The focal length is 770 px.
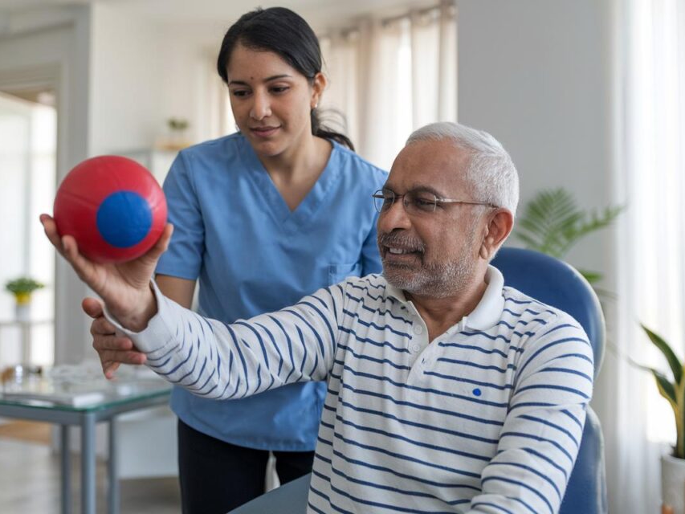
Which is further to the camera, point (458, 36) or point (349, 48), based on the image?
point (349, 48)

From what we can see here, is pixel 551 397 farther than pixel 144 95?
No

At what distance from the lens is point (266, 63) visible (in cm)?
138

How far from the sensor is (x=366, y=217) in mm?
1550

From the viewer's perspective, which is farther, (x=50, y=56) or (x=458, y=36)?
(x=50, y=56)

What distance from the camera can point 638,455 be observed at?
10.8 ft

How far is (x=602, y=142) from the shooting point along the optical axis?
3352mm

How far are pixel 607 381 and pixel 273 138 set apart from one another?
241cm

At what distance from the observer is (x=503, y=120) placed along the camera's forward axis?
3584 mm

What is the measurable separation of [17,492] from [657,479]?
3.06 meters

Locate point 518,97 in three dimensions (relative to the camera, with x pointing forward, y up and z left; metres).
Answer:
(3.55, 0.73, -0.80)

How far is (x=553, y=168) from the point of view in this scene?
3.46 m

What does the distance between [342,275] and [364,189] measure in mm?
186

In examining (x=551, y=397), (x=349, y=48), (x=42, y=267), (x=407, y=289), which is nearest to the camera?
(x=551, y=397)

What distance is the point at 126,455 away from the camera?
11.4ft

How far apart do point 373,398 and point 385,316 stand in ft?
0.49

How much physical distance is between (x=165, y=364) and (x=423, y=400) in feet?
1.30

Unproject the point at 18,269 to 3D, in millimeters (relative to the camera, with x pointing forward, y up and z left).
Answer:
(5941, -97, 2539)

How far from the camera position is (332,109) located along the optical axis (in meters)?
1.79

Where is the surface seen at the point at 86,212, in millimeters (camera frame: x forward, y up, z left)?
(880, 52, 296)

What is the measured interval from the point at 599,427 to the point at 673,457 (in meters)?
1.59

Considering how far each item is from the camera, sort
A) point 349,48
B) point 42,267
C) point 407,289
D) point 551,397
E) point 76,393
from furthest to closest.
1. point 42,267
2. point 349,48
3. point 76,393
4. point 407,289
5. point 551,397

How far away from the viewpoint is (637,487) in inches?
129
